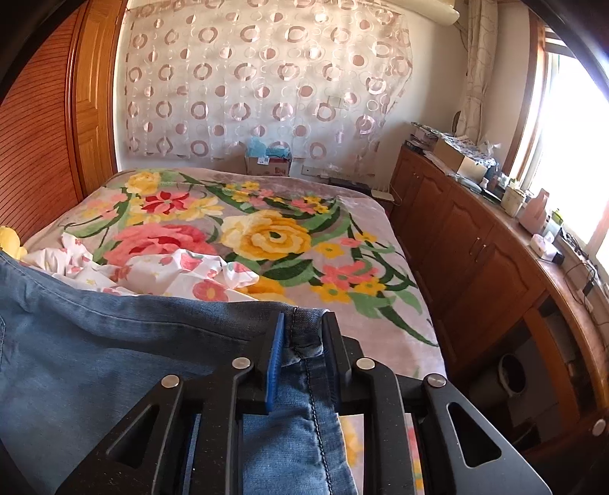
### In this picture, how far from the camera is the surface at (438, 84)? Measure in cm. Answer in a sentence.
Its depth is about 119.4 cm.

### From this vantage point, how far off is the surface at (312, 143)? Measure in cm. Tell me briefly.
Estimated at 156.0 cm.

### Which object, the surface at (274, 62) or the surface at (123, 150), has more distance to the camera? Answer in a sentence.
My answer is the surface at (123, 150).

